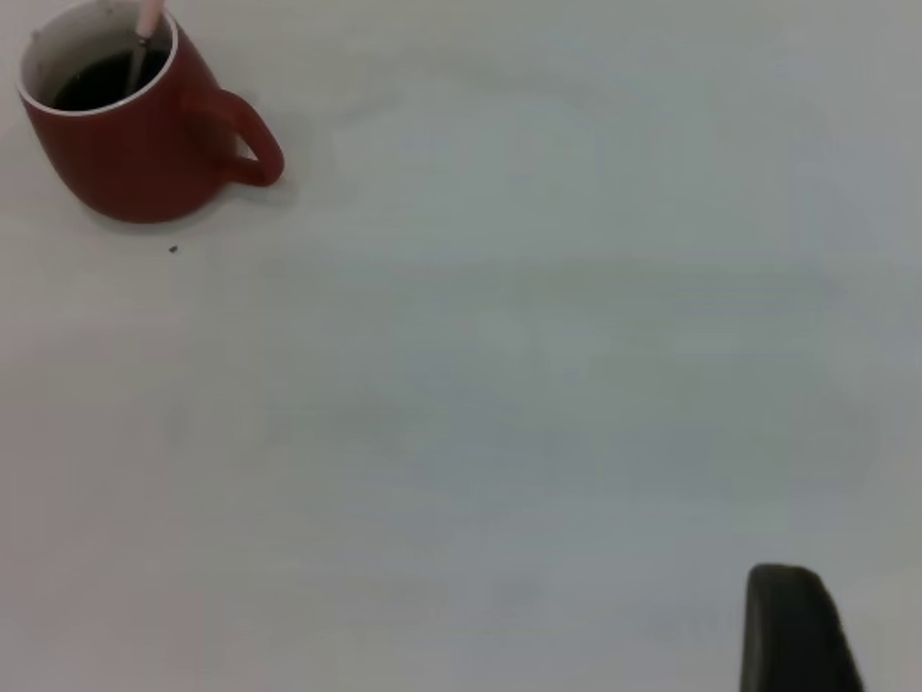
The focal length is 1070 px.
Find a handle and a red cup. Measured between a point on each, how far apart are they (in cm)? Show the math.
Handle: pixel (220, 106), depth: about 53.4 cm
Red cup: pixel (146, 159), depth: about 53.8 cm
Difference across the image: about 4.6 cm
Depth difference = 53.8 - 53.4 = 0.4 cm
Total distance = sqrt(difference across the image^2 + depth difference^2) = sqrt(4.6^2 + 0.4^2) = 4.6 cm
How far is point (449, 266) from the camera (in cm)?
56.5
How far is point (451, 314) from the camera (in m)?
0.55
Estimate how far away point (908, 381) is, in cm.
52.8
